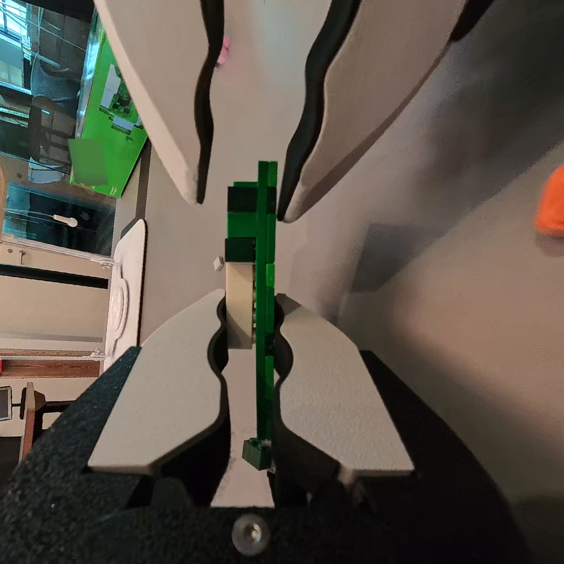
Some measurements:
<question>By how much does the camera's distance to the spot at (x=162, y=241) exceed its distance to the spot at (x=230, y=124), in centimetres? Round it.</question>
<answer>approximately 9 cm</answer>
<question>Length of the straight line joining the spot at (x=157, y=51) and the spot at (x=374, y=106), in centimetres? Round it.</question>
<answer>approximately 5 cm</answer>
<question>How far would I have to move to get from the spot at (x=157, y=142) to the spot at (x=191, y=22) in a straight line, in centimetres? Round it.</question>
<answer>approximately 3 cm</answer>
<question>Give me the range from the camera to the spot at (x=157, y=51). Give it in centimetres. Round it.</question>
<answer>approximately 7 cm</answer>
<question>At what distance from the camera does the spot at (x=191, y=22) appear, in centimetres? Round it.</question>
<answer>approximately 7 cm</answer>
